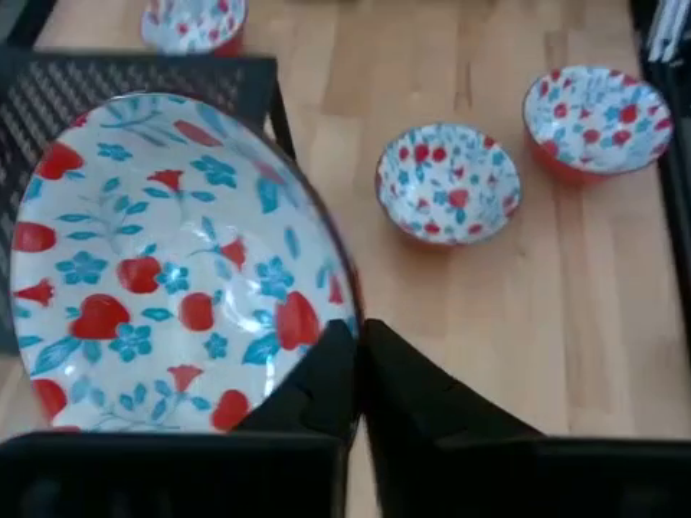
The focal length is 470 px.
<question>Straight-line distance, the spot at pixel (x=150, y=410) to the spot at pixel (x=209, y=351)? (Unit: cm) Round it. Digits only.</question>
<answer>3</answer>
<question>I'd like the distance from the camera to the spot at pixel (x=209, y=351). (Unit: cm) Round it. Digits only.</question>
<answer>14</answer>
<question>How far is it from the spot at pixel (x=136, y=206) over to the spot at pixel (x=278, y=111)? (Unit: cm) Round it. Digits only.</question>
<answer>26</answer>
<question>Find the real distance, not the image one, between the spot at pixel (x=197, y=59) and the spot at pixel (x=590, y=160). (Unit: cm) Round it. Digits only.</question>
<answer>36</answer>
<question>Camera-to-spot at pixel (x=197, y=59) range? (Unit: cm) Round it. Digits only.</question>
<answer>33</answer>
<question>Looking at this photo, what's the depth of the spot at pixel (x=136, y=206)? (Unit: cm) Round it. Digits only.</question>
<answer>14</answer>
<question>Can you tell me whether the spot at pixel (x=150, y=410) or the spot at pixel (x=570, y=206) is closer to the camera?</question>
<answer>spot at pixel (x=150, y=410)</answer>
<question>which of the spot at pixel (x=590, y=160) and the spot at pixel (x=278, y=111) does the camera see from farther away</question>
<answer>spot at pixel (x=590, y=160)</answer>
